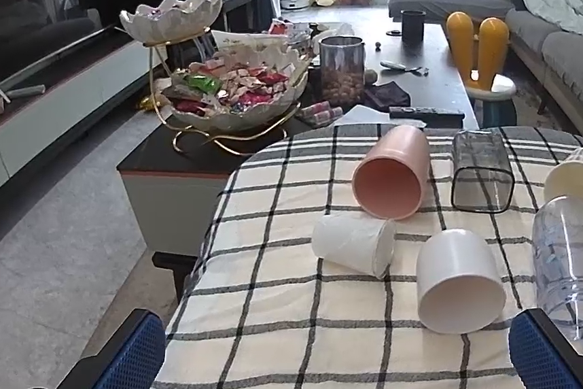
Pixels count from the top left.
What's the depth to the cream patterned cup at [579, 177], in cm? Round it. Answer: 39 cm
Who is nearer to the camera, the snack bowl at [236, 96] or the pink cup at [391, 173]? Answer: The pink cup
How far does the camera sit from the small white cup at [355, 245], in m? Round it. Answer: 0.35 m
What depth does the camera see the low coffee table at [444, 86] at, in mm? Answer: 1010 mm
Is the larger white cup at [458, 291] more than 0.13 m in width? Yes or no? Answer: No
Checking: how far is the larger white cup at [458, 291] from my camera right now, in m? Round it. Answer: 0.29 m
